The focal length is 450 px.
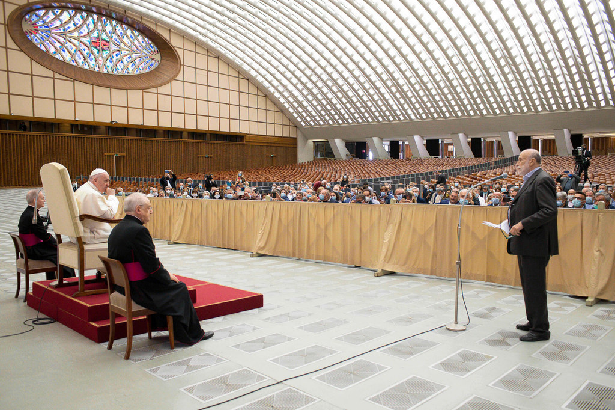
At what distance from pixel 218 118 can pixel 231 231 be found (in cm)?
2669

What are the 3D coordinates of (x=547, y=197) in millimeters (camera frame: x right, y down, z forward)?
(2158, -68, 4047)

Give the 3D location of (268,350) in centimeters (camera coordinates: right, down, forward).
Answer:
(-35, 130, 403)

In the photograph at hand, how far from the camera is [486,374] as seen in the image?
11.3 ft

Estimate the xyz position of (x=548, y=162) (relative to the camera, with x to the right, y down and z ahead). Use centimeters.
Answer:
(1324, -236, 2470)

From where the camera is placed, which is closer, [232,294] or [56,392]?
[56,392]

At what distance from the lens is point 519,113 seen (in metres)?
30.2

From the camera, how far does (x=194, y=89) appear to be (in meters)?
33.6

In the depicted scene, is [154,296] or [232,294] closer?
[154,296]

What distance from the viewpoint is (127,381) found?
340cm

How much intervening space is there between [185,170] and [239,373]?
3221 centimetres

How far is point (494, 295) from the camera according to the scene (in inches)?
236

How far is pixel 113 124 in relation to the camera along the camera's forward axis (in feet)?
96.3

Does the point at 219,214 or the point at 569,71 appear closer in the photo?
the point at 219,214

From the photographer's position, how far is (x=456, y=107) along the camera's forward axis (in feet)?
104

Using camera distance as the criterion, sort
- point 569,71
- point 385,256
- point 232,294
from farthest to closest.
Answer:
1. point 569,71
2. point 385,256
3. point 232,294

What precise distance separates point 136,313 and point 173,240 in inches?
319

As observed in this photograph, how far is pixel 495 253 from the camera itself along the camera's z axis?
6.47 metres

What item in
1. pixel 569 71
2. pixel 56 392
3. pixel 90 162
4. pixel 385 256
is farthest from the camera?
pixel 90 162

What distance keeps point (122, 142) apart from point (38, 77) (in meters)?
6.25

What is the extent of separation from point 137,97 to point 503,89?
79.2ft

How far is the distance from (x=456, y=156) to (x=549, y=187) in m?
32.3

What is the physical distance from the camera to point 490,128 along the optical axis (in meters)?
32.4
